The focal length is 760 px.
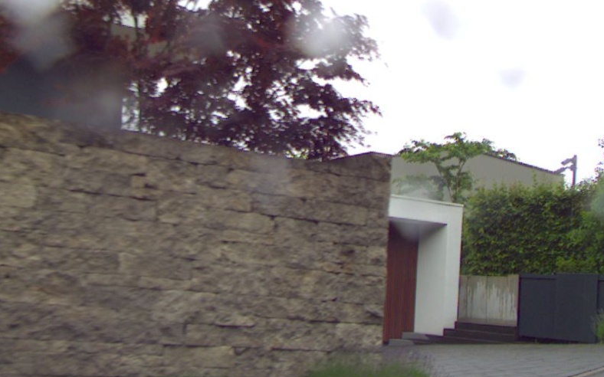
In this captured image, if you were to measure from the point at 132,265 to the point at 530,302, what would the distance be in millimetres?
11319

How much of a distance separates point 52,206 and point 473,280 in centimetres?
1470

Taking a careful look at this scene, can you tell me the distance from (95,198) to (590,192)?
14210mm

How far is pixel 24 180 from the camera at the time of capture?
4859 mm

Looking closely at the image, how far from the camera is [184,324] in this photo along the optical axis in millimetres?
5393

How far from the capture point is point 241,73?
24.3 feet

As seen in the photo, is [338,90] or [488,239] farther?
[488,239]

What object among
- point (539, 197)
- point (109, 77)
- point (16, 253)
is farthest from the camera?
point (539, 197)

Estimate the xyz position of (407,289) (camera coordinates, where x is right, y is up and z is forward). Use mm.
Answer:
(2234, -2126, 16936)

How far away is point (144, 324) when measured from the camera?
17.1ft

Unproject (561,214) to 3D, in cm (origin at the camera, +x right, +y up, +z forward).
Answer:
(559, -57, 1757)

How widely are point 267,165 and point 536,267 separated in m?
13.1

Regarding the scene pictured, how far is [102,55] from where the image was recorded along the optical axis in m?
6.48

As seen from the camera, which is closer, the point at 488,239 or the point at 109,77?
the point at 109,77

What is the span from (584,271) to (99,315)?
13.2 meters

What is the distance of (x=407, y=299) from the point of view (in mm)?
16921

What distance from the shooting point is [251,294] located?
5.71m

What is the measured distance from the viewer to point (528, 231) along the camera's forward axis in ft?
60.8

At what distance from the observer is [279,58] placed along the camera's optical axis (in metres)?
6.27

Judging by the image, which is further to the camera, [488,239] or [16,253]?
[488,239]

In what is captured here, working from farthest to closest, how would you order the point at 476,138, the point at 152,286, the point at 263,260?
the point at 476,138, the point at 263,260, the point at 152,286

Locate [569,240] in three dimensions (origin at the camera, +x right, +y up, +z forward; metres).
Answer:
(5.62, -1.10, 17.17)

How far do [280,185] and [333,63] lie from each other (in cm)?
116
